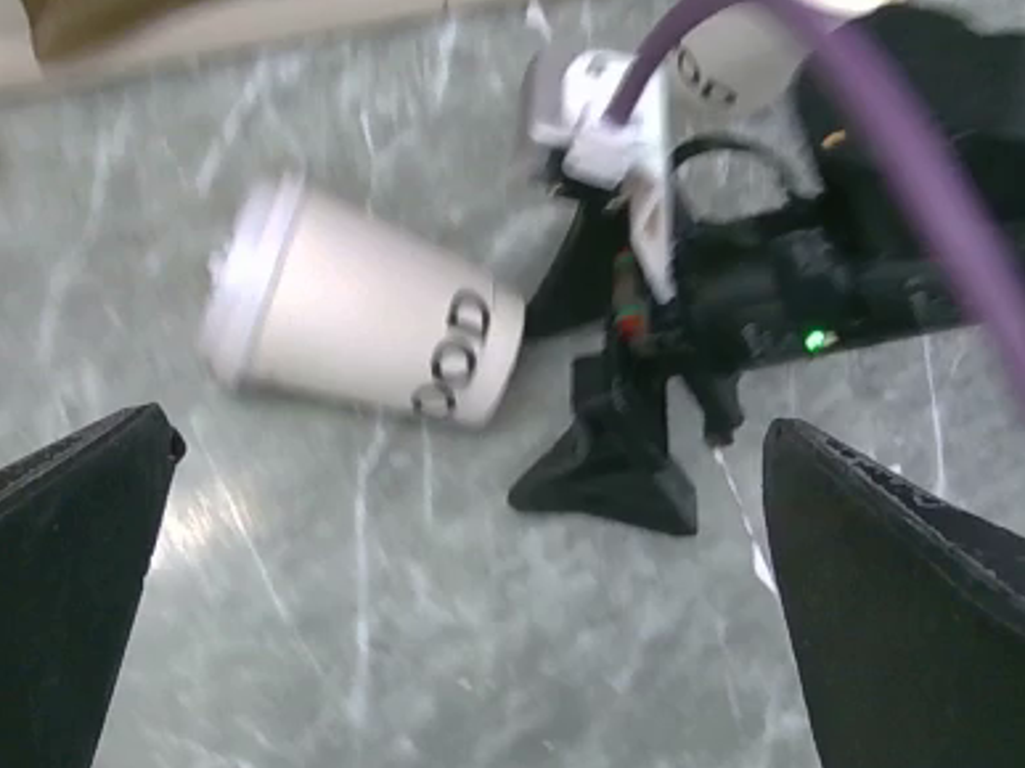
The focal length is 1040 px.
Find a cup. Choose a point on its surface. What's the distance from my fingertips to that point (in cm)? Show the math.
Where the fingertips would meet: at (460, 434), depth ≈ 14.9 cm
Cup: at (332, 305), depth ≈ 39.6 cm
Ahead = object depth - fingertip depth = 39.6 - 14.9 = 24.7 cm
Right of the fingertips ≈ -5.9 cm
Down from the fingertips ≈ -2.0 cm
Total distance = √(ahead² + right² + down²) = √(24.7² + (-5.9)² + (-2.0)²) = 25.5 cm
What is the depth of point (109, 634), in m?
0.129
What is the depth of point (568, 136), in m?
0.314
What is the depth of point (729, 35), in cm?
48.2
